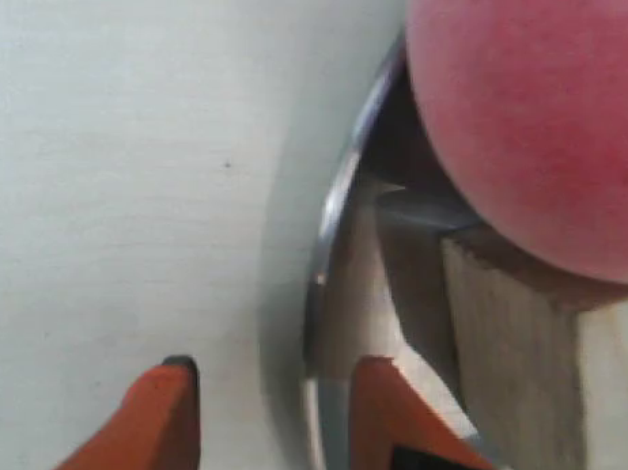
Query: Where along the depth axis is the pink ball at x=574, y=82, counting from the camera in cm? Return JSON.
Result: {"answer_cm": 8.8}
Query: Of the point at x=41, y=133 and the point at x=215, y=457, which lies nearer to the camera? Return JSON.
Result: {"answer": "point at x=41, y=133"}
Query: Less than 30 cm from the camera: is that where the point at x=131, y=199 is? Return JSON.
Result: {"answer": true}
